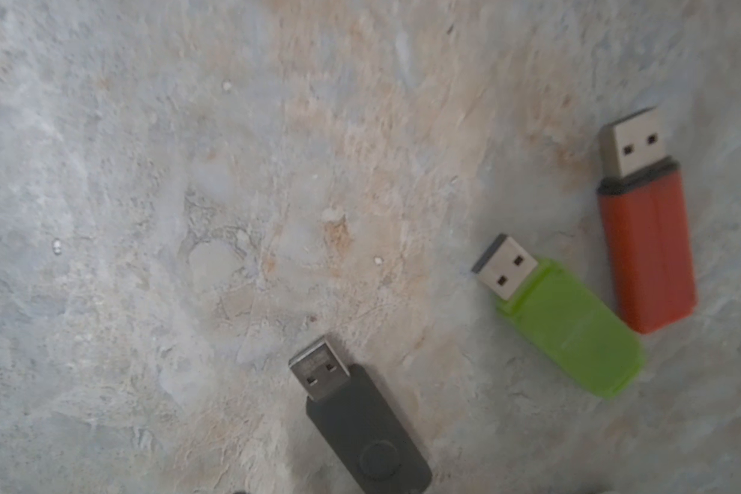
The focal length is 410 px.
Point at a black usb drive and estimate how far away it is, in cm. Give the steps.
Pixel: (347, 408)
Endpoints: (329, 444), (387, 403)
Apparent span = sqrt((387 - 329)^2 + (444 - 403)^2) = 71 px
True span ≈ 1.9 cm
Depth = focal length * true span / apparent span = 410 * 1.9 / 71 = 11.0 cm
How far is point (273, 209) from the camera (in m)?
0.103
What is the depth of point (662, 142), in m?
0.103
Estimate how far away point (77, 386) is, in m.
0.109
